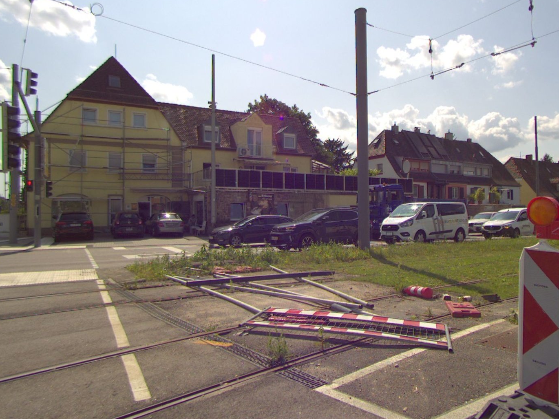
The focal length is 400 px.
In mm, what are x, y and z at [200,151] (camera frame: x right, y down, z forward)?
(-6082, -4324, 31363)

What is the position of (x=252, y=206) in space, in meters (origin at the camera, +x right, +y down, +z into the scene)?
(-1.80, -0.17, 27.48)

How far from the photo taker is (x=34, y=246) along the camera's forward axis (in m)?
18.8

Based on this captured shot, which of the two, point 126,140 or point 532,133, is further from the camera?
point 532,133

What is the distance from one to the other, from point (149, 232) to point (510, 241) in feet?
66.7

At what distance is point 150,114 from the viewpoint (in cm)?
2961

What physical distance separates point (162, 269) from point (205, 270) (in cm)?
106

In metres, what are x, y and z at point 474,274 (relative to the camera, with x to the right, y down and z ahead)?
(4.67, 1.49, 9.46)

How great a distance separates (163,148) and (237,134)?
19.4 ft

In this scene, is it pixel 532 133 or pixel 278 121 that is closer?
pixel 278 121

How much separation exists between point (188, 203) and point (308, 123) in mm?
28471

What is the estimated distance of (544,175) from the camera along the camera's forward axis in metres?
62.2

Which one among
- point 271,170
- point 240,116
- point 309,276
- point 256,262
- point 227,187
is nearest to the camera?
point 309,276

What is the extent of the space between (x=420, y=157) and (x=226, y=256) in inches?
1503

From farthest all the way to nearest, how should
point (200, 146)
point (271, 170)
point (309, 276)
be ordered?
point (200, 146) > point (271, 170) > point (309, 276)

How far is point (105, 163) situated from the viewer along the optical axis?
28.3m

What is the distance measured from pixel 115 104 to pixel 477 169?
43.4 m

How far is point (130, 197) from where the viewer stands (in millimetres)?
29032

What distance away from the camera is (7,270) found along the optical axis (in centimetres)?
962

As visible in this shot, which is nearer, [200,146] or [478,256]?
[478,256]

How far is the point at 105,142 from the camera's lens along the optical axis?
28291 millimetres

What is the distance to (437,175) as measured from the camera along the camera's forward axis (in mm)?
44871

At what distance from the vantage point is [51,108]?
26850mm
